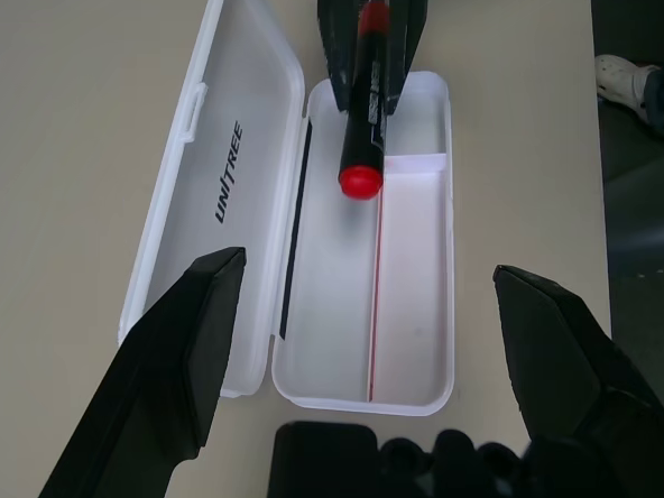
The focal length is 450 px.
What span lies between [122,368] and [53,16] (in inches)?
18.08

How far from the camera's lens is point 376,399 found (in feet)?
0.68

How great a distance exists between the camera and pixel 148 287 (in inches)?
6.14

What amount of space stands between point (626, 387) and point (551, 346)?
0.02 m

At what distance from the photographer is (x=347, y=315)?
224 mm

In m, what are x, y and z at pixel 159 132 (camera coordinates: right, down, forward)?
(-0.121, -0.081, 0.313)

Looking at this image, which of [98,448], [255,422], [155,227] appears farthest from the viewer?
[255,422]

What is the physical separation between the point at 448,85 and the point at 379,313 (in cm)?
15.4

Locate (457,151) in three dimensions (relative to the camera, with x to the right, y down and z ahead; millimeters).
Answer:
(73, -56, 257)

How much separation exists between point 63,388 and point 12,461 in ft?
0.14

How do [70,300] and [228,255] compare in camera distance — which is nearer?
[228,255]

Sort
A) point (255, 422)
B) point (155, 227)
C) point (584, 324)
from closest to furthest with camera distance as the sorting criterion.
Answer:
point (584, 324), point (155, 227), point (255, 422)

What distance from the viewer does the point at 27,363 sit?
25.5 centimetres

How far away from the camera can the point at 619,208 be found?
0.41 metres

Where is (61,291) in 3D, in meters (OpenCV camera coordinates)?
(-0.165, 0.026, 0.271)

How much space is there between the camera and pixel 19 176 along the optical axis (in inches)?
12.79

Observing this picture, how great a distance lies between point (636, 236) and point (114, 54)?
47.3 centimetres

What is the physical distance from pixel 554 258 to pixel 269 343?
14.9 cm

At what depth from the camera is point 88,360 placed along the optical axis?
24.7 cm

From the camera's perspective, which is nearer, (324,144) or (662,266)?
(324,144)

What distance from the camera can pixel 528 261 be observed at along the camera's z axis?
0.22m

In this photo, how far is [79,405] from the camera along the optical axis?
0.24 m

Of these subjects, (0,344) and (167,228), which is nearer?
(167,228)
